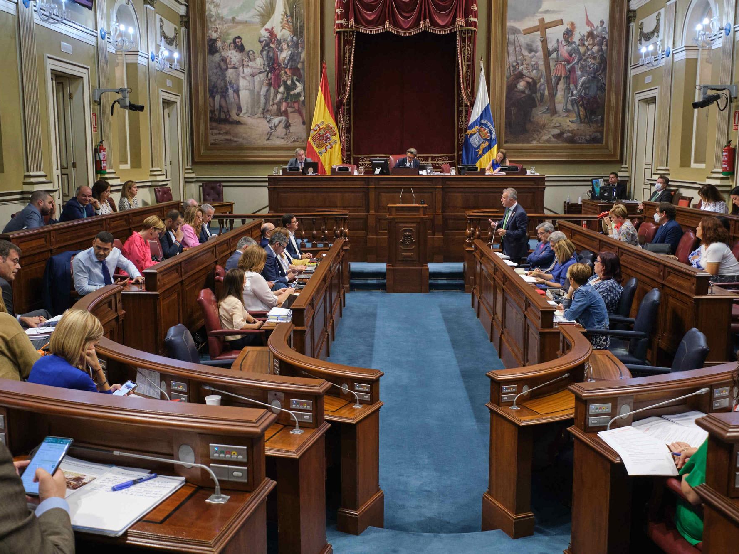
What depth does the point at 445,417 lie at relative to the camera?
5134mm

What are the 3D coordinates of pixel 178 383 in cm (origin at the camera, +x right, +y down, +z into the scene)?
(-84, 47, 301)

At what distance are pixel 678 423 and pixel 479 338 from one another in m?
4.52

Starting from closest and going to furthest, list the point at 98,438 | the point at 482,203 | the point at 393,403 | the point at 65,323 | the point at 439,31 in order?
the point at 98,438, the point at 65,323, the point at 393,403, the point at 482,203, the point at 439,31

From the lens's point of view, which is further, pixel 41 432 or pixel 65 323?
pixel 65 323

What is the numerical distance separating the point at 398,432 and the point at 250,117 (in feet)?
36.5

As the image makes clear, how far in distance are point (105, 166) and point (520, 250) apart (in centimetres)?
669

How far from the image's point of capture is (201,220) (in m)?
8.48

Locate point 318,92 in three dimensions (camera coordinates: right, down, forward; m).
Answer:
(-1.04, -3.76, 14.00)

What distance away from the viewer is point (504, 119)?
47.5ft

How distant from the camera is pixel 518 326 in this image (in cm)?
579

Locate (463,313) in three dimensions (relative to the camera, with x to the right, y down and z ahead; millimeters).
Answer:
(1145, 449, 8361)

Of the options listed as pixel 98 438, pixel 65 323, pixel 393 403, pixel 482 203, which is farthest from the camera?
pixel 482 203

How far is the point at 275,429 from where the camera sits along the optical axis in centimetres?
286

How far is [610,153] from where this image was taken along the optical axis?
14582mm

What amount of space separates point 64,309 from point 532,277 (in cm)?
424

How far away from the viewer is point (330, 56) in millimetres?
14412

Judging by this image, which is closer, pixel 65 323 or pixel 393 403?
pixel 65 323

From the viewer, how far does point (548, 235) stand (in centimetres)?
782

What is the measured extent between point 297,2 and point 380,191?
5.92m

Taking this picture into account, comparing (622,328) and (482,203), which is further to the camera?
(482,203)

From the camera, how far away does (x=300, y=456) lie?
8.74 ft

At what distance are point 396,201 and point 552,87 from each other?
581cm
